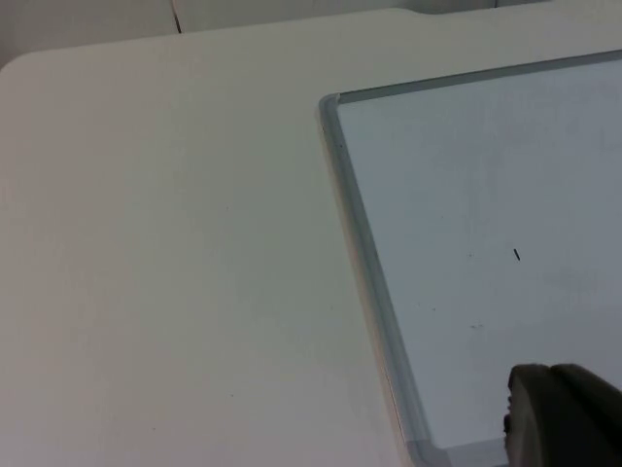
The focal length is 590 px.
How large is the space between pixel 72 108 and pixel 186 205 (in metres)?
0.202

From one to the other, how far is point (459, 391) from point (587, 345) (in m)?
0.097

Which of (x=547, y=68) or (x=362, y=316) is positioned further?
(x=547, y=68)

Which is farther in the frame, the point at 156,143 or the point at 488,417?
the point at 156,143

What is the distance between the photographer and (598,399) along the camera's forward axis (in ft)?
0.329

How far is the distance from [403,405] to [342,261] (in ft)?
0.423

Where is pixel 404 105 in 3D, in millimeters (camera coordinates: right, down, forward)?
(90, -138, 596)

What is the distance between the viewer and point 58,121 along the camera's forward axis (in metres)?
0.612

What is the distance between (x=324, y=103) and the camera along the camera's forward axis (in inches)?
23.88

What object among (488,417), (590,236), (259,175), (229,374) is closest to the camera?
(488,417)

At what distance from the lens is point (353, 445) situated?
0.379 metres

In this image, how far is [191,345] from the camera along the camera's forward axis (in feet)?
1.417

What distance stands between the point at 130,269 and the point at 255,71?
0.283m

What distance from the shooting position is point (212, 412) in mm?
398

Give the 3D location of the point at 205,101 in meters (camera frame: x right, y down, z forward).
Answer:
(-0.114, -0.148, 0.623)

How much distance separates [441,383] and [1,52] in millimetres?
640

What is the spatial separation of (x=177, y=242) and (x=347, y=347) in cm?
17.3

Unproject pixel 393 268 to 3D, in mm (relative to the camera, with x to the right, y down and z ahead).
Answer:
(61, 19, 466)

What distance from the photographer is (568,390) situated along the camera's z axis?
104 mm

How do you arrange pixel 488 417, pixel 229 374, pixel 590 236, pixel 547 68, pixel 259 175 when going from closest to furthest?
pixel 488 417
pixel 229 374
pixel 590 236
pixel 259 175
pixel 547 68

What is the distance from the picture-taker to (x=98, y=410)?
0.403 meters

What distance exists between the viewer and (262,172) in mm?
548

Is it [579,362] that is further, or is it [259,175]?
[259,175]
